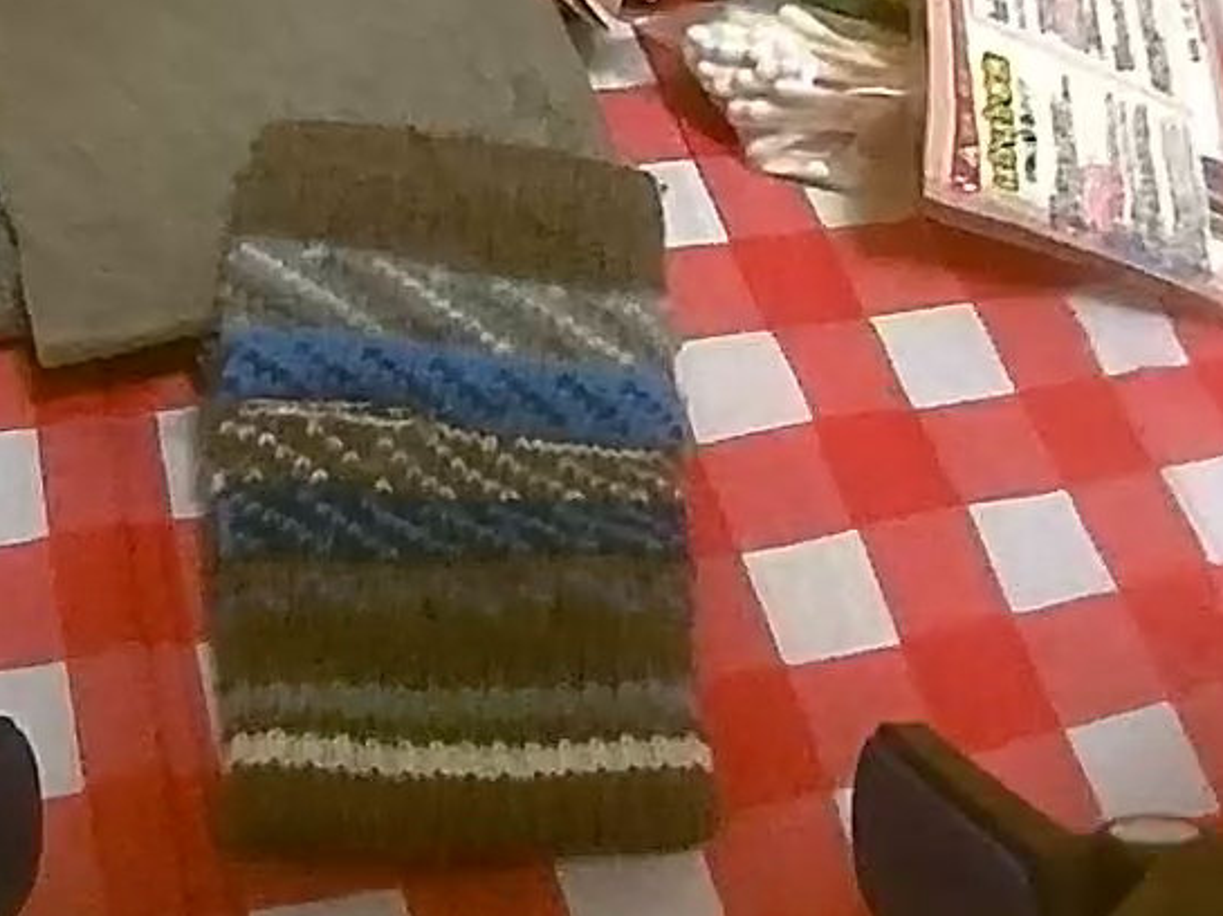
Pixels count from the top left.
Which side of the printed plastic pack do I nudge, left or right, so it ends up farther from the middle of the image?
Left
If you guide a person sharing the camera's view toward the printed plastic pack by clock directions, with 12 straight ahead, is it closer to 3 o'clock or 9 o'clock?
3 o'clock
